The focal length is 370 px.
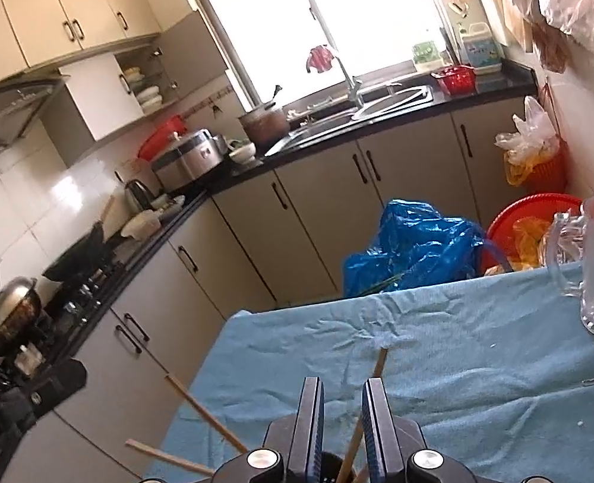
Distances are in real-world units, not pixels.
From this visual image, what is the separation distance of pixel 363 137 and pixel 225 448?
1.163 metres

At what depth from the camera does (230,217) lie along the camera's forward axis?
5.592 ft

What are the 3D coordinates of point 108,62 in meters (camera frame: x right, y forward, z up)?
(-0.959, 1.506, 0.928)

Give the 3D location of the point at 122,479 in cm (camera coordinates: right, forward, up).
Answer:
(-58.6, 88.1, -72.0)

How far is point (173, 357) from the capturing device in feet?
4.101

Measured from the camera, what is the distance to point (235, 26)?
1.784 metres

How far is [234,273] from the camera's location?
1.696 meters

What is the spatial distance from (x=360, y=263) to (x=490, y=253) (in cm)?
30.4

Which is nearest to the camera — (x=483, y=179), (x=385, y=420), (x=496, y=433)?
(x=385, y=420)

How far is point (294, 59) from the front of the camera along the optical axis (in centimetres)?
181.8

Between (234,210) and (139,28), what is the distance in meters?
1.196

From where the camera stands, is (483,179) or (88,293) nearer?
(88,293)

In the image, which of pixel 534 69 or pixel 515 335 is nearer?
pixel 515 335

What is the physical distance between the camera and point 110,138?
5.333 feet

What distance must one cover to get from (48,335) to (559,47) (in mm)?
1706

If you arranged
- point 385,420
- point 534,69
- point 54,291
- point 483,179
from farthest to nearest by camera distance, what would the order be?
point 54,291
point 483,179
point 534,69
point 385,420

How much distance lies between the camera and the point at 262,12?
170.8cm

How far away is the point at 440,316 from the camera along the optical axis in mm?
454

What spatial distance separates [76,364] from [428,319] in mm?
422

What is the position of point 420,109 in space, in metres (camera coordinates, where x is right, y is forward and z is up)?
(0.424, 1.190, 0.482)

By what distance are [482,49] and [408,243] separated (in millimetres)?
1109

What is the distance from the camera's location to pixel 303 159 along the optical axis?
144.2cm

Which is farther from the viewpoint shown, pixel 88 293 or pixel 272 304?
pixel 272 304
